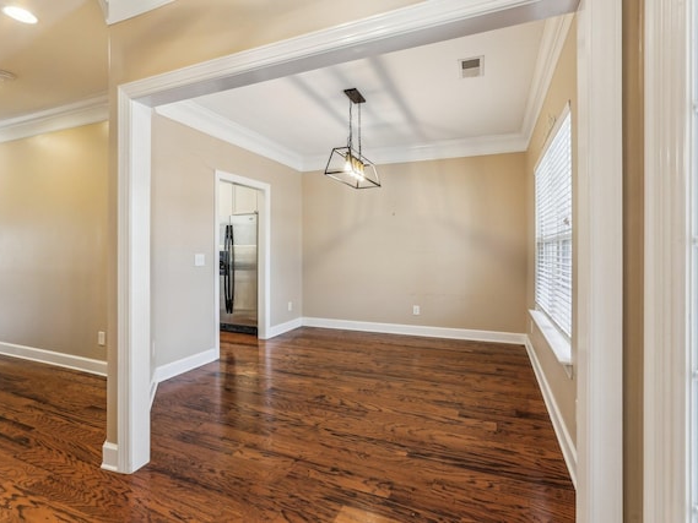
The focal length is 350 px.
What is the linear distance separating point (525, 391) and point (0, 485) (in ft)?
11.6

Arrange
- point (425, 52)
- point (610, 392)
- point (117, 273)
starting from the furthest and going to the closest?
point (425, 52) > point (117, 273) > point (610, 392)

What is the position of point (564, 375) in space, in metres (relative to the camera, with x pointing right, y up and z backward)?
(1.34, -0.71, -2.21)

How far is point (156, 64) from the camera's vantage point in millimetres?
1820

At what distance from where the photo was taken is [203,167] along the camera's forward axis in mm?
3768

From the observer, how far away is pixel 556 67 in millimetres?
2406

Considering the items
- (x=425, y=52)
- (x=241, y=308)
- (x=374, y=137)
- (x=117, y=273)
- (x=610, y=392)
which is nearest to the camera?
(x=610, y=392)

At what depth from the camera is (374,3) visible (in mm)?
1353

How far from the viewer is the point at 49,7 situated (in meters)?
2.04

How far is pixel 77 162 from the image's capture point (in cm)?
357

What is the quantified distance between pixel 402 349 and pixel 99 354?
128 inches

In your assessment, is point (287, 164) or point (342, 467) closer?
point (342, 467)

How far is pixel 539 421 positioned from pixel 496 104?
2.86 meters

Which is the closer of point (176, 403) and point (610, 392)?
point (610, 392)

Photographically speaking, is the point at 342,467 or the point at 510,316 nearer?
the point at 342,467

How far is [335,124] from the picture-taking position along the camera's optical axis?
157 inches

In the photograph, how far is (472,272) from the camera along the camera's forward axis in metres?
4.72

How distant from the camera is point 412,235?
16.5 ft

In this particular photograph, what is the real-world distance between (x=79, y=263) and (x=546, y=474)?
14.2 ft

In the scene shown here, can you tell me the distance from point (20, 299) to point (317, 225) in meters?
3.72

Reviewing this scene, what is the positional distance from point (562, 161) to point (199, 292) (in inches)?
138

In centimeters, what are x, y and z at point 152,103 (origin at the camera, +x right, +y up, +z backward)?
(-109, 87, -195)

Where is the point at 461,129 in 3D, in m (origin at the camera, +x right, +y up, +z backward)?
(1.35, 1.58, -4.23)
